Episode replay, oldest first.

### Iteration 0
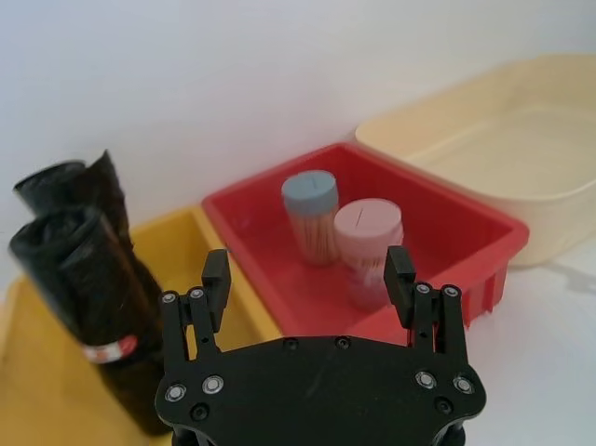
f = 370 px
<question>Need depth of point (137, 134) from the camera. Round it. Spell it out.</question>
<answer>thirty-three centimetres</answer>
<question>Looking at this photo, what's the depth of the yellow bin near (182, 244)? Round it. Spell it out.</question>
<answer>thirty-eight centimetres</answer>
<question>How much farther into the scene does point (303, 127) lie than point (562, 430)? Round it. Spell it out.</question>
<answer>twenty-one centimetres</answer>
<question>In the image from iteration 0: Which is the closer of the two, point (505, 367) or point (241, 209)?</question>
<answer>point (505, 367)</answer>

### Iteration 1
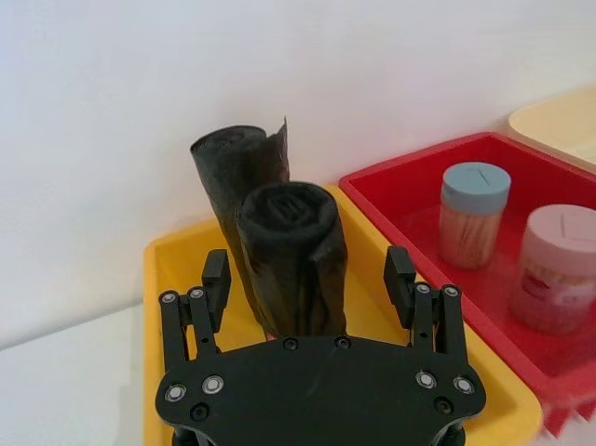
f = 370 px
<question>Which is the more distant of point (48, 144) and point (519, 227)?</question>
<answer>point (519, 227)</answer>
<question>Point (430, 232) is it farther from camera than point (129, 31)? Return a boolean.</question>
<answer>true</answer>
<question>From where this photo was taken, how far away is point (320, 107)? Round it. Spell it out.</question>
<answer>thirty-three centimetres</answer>
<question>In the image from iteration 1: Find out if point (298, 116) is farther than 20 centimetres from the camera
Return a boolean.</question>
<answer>true</answer>

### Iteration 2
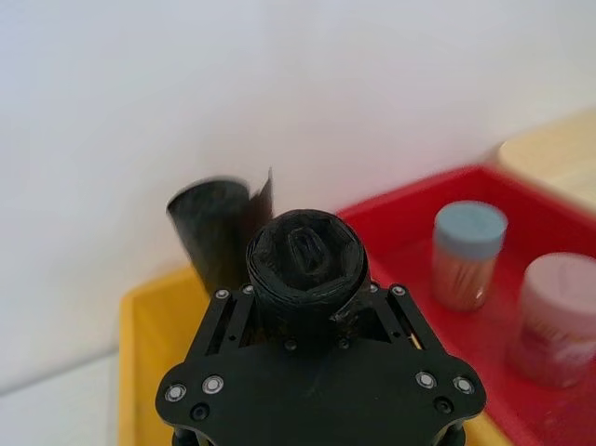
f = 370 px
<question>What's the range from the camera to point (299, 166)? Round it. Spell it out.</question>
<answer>thirty-seven centimetres</answer>
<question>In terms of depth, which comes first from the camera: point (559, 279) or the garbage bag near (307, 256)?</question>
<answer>the garbage bag near (307, 256)</answer>

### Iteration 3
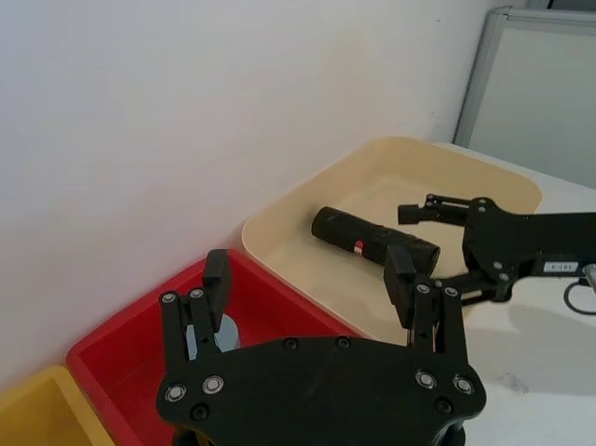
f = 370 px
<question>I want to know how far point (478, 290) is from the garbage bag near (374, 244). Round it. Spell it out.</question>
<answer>twenty-four centimetres</answer>
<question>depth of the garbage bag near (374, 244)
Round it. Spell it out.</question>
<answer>forty-nine centimetres</answer>
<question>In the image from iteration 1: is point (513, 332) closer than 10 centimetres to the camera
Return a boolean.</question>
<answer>false</answer>
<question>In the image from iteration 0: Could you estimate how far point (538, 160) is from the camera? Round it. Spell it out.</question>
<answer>forty-nine centimetres</answer>
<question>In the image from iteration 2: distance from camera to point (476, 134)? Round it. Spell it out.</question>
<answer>forty-five centimetres</answer>
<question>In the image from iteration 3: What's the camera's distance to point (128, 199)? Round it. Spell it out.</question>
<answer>thirty centimetres</answer>
